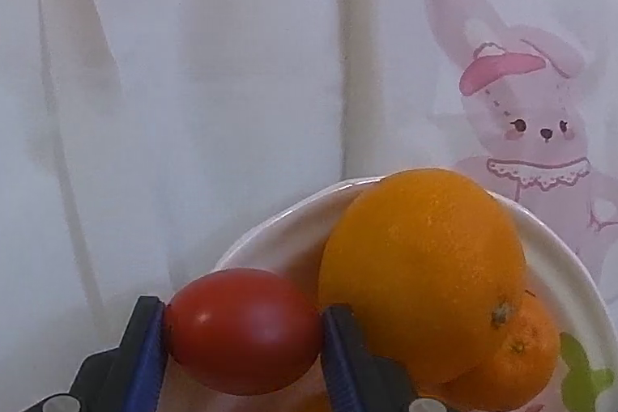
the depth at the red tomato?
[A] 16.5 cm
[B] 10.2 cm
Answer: [B]
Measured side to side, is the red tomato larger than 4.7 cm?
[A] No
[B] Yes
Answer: [A]
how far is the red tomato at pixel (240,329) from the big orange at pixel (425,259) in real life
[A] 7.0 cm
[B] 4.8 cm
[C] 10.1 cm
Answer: [B]
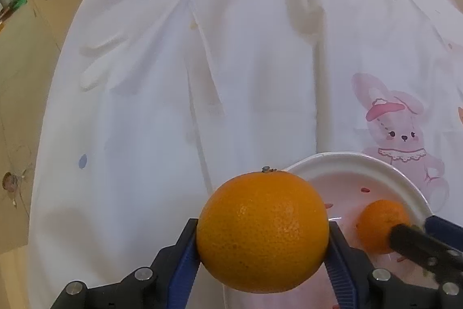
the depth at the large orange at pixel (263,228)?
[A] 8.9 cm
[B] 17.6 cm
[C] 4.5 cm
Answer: [A]
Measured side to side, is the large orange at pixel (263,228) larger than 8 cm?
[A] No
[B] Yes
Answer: [A]
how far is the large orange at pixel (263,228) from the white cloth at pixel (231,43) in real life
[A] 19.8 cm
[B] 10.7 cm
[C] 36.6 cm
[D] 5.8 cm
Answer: [A]
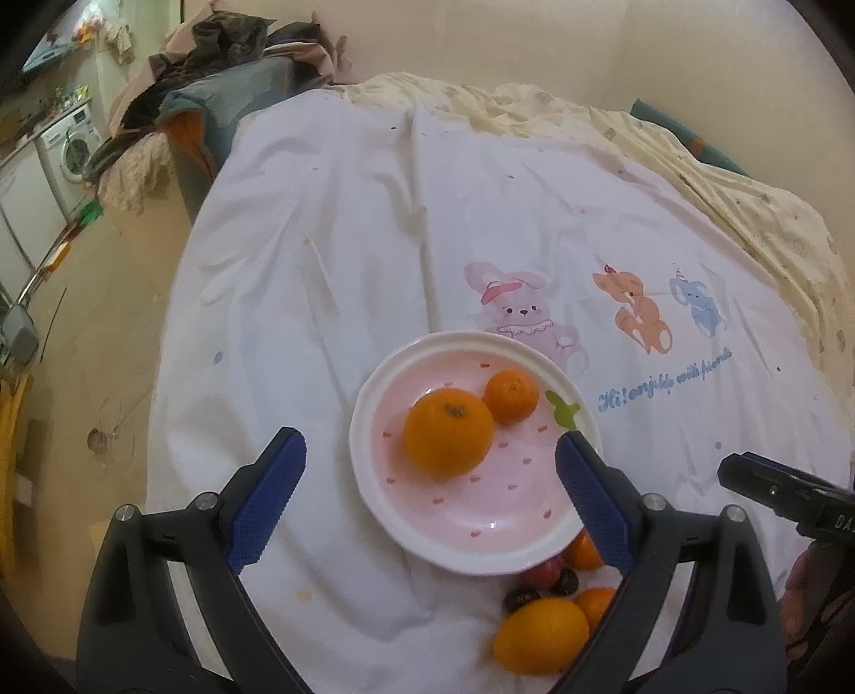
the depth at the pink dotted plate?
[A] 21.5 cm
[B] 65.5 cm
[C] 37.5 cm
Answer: [A]
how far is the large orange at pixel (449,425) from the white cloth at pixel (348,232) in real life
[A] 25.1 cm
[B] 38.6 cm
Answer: [A]
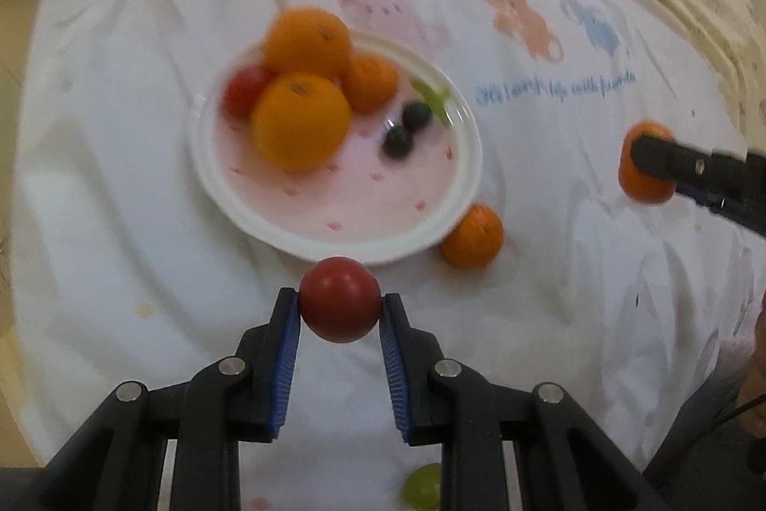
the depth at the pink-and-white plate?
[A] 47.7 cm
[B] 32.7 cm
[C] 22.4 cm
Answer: [C]
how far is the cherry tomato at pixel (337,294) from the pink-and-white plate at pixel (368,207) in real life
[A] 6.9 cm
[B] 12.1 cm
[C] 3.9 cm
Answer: [B]
